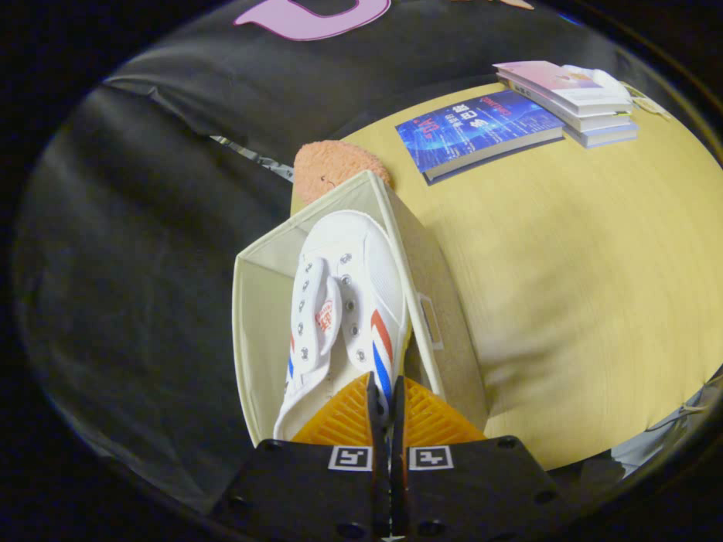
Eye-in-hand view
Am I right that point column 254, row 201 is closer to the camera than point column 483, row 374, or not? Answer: No
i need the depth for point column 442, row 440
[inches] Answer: 2.8 in
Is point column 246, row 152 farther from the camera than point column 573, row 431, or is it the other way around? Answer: Point column 246, row 152
